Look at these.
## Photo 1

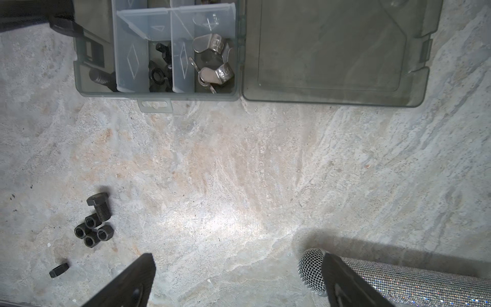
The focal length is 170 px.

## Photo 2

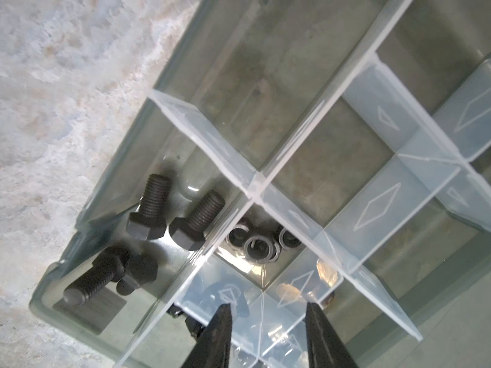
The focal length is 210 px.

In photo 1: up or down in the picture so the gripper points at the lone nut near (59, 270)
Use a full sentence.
To be aimed dead at the lone nut near (59, 270), I should move in my camera view down.
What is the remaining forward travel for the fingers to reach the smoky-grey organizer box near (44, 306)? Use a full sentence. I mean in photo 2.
The approach depth from the fingertips to the smoky-grey organizer box near (44, 306) is about 1.3 inches.
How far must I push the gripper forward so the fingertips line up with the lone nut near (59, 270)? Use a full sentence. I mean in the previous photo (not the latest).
Looking down the gripper's axis, the fingertips are behind the lone nut near (59, 270) by 5.2 inches.
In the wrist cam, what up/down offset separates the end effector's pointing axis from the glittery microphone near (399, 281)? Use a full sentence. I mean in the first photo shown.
The up/down move of the end effector in its own frame that lines it up with the glittery microphone near (399, 281) is 4.6 inches down.
